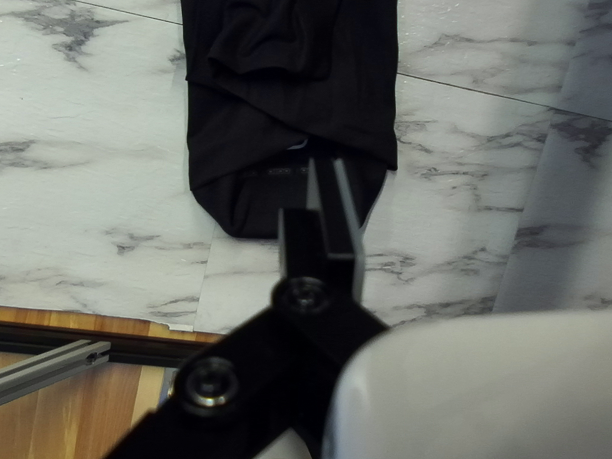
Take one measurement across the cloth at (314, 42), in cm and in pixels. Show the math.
Actual size ≈ 18.6 cm
Edge pixels: (185, 42), (396, 42)
Size in pixels = 396 - 185 = 211 px
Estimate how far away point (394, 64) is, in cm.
56.2
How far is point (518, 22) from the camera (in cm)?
58.6
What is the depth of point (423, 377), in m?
0.07
